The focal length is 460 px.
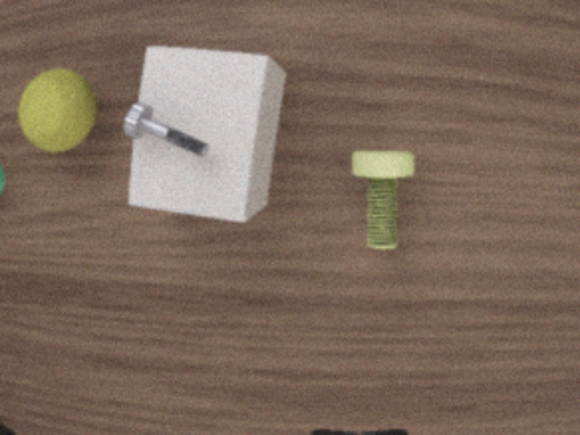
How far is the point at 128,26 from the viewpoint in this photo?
0.999 ft

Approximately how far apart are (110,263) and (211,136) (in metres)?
0.155

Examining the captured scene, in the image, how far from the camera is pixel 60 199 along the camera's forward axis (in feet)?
1.095

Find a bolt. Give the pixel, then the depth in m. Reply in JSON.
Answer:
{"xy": [382, 191], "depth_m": 0.273}

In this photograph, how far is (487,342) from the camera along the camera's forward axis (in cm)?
30.9

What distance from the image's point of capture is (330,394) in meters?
0.332

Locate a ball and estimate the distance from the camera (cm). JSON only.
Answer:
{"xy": [58, 110], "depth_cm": 26.8}

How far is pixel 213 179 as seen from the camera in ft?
0.805

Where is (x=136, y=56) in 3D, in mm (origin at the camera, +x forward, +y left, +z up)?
(307, 113, 114)

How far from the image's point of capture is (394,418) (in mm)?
329

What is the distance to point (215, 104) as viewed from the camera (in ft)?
0.782

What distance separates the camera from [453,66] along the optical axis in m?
0.280

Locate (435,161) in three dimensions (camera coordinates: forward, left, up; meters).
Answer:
(0.293, -0.096, 0.037)

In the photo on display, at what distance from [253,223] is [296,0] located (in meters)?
0.153

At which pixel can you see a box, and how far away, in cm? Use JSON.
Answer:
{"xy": [217, 118], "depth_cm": 23.9}
